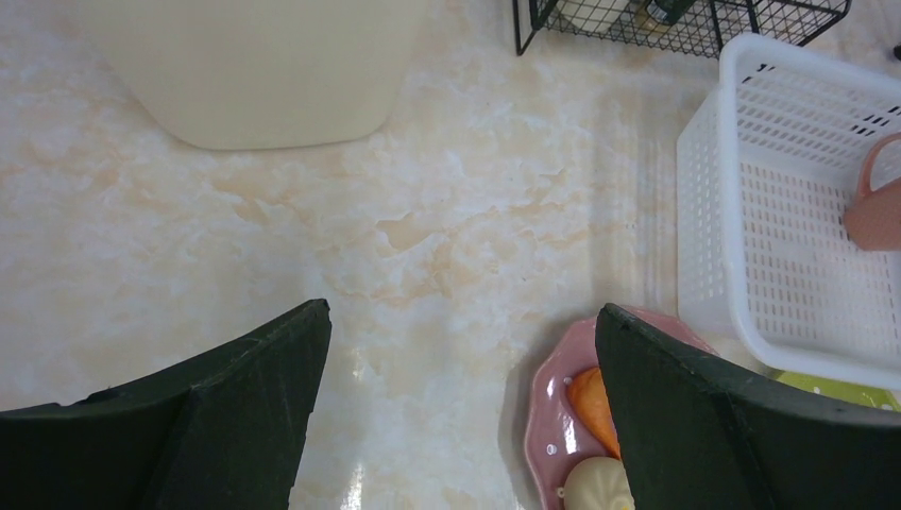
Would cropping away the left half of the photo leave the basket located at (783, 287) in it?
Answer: Yes
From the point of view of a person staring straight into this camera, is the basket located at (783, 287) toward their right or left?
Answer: Left
